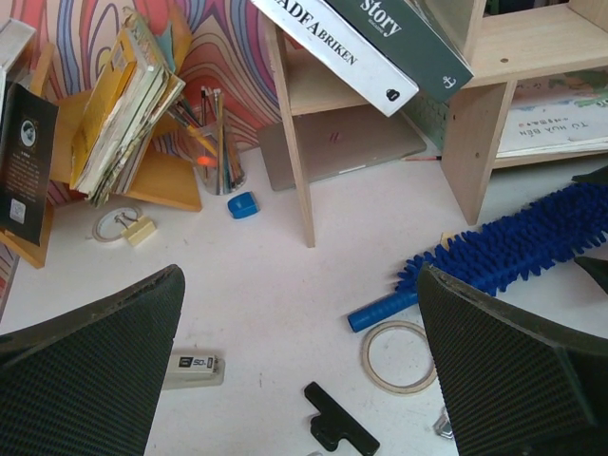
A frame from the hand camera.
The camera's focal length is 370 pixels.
**Question:** Which is the more faraway one, pixel [379, 40] or pixel [114, 74]? Use a full sentence.
**Answer:** Of the pair pixel [379, 40] and pixel [114, 74], the one farther out is pixel [114, 74].

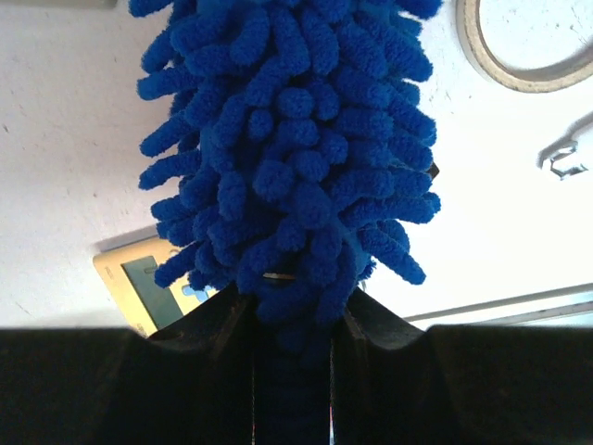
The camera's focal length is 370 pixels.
**Question:** Which is the more faraway one, pixel [386, 275] or pixel [499, 101]? Use a full sentence.
**Answer:** Of the pair pixel [386, 275] and pixel [499, 101], the one farther out is pixel [386, 275].

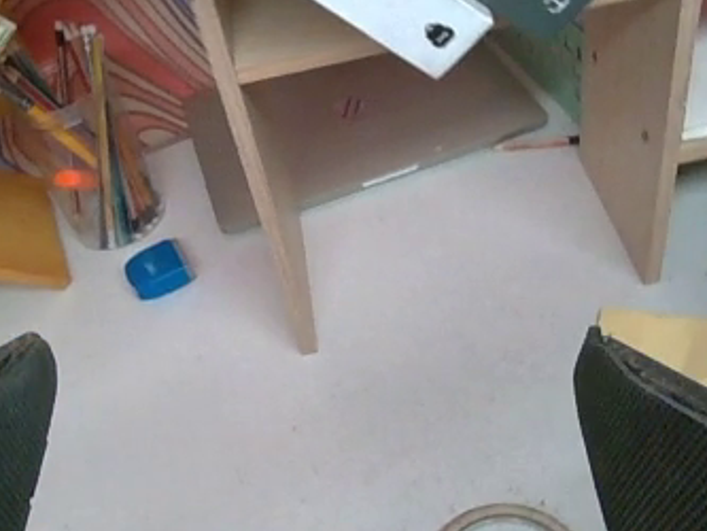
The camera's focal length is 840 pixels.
**Question:** Which is the more faraway one, pixel [325, 241] or pixel [238, 468]? Use a full sentence.
**Answer:** Of the pair pixel [325, 241] and pixel [238, 468], the one farther out is pixel [325, 241].

